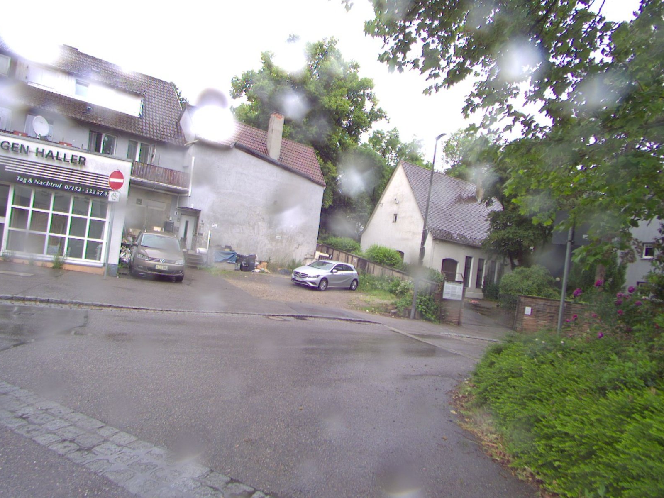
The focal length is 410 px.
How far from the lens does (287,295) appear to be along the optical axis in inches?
681

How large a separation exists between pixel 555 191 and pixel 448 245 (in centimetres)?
2375

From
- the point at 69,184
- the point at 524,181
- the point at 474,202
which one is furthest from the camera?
the point at 474,202

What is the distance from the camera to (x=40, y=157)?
41.7ft

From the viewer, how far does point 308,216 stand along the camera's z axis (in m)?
28.4

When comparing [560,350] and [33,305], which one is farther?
[33,305]

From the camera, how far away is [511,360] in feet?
17.6

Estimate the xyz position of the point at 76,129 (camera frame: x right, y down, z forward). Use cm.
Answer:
(-1374, -621, 2176)

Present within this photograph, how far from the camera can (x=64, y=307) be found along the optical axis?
7.82 meters

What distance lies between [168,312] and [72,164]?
7185 millimetres

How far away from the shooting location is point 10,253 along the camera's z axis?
12.0 m

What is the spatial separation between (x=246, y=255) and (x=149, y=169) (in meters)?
7.48

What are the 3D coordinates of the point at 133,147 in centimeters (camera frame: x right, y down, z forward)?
(-1165, -576, 2383)

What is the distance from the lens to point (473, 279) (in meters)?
32.8

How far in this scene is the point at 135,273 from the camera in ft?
47.5

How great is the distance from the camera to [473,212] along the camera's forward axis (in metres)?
36.1

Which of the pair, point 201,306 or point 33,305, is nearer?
point 33,305

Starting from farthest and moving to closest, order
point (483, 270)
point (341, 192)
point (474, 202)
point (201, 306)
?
1. point (341, 192)
2. point (474, 202)
3. point (483, 270)
4. point (201, 306)

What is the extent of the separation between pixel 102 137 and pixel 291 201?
11.7 metres

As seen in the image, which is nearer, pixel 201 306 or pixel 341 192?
pixel 201 306

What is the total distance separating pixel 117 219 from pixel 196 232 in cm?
1210

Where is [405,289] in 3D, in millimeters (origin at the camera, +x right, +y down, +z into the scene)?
(3629, 1929, 20479)

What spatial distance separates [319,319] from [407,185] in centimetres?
2277
